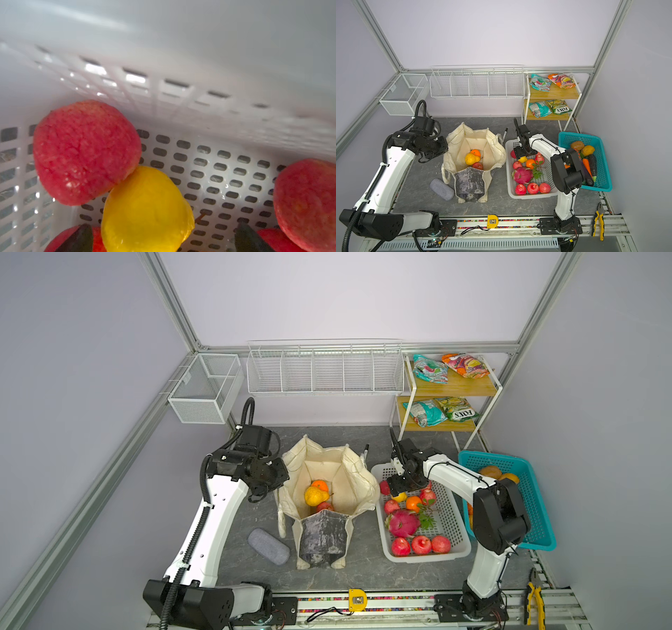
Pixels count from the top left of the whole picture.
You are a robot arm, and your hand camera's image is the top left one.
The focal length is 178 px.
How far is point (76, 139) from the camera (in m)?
0.081
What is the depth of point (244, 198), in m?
0.141
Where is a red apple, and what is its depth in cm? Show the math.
Pixel: (86, 153)
Edges: (62, 107), (107, 192)
Size in pixels = √((107 - 62)² + (192 - 107)²) = 96 px
True size ≈ 4.5 cm
Distance = focal length · true size / size in pixels = 178 · 4.5 / 96 = 8.3 cm
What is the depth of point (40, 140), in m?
0.083
